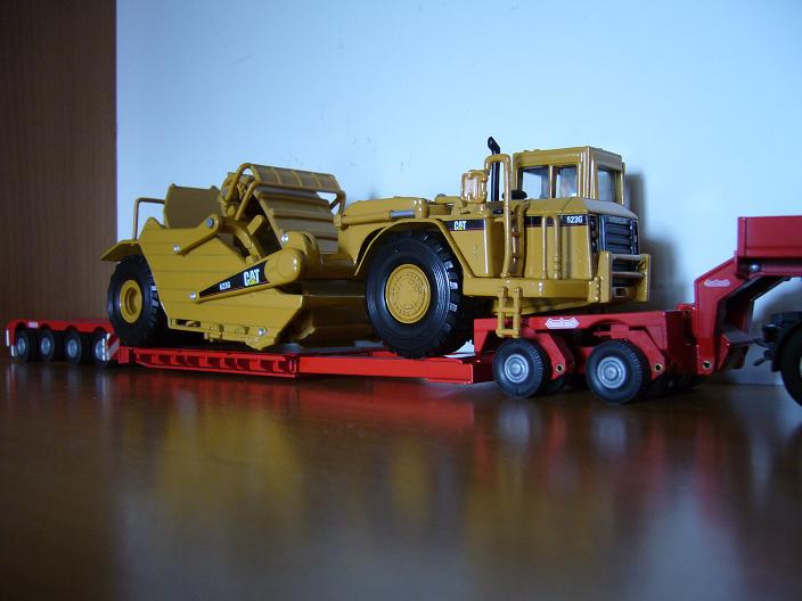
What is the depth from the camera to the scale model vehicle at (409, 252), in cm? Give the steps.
Edge pixels: (107, 284), (647, 255)
True span across the line of sight ≈ 22.1 cm
Apparent span = √((647 - 107)² + (284 - 255)²) = 541 px
Focal length ≈ 810 px
Depth = focal length × true span / apparent span = 810 × 22.1 / 541 = 33.1 cm
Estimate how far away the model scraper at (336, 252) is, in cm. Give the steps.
Edge pixels: (108, 287), (649, 256)
True span across the line of sight ≈ 22.2 cm
Apparent span = √((649 - 108)² + (287 - 256)²) = 542 px
Depth = focal length × true span / apparent span = 810 × 22.2 / 542 = 33.2 cm
